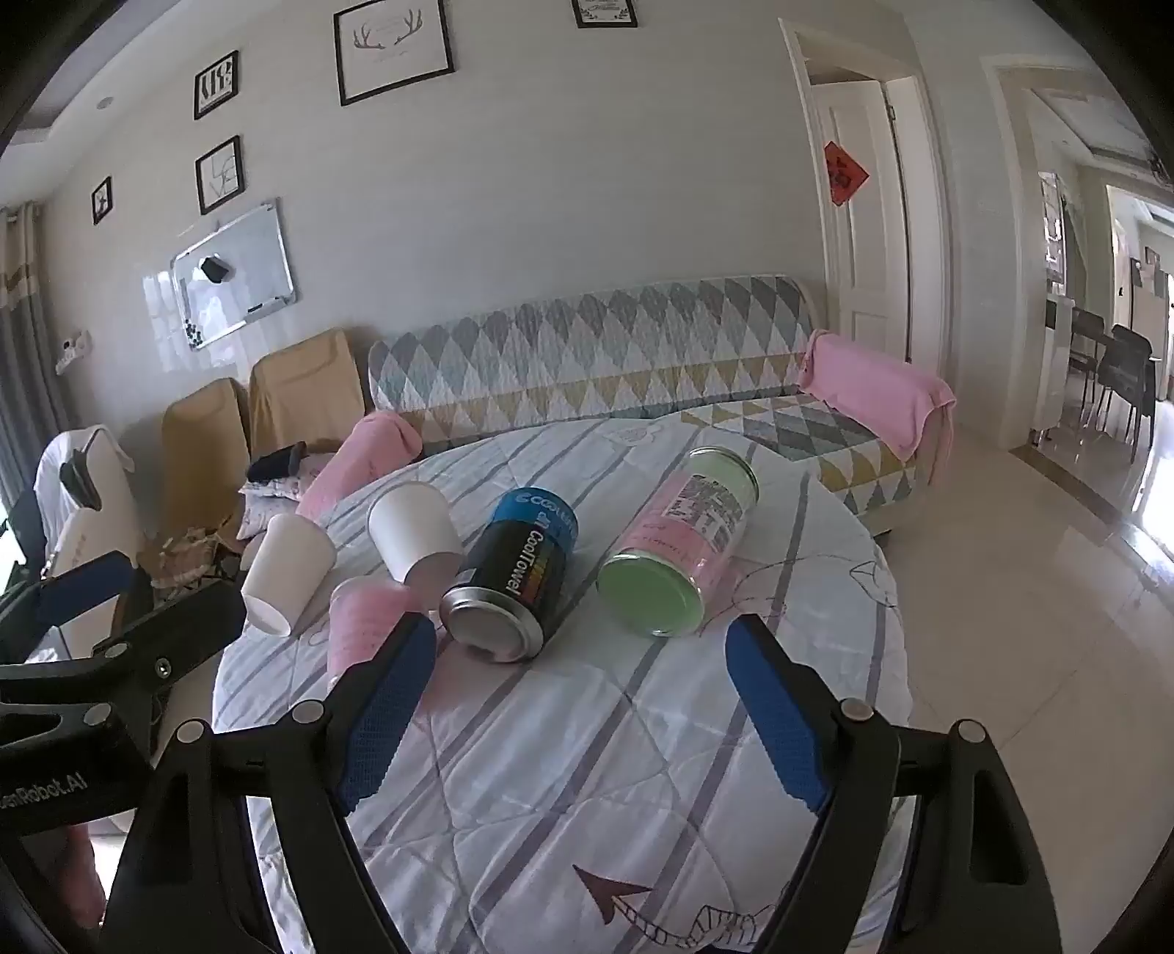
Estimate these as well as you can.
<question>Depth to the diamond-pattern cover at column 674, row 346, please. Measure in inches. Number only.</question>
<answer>56.3</answer>
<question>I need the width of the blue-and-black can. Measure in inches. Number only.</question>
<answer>2.3</answer>
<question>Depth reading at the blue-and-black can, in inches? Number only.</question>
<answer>9.5</answer>
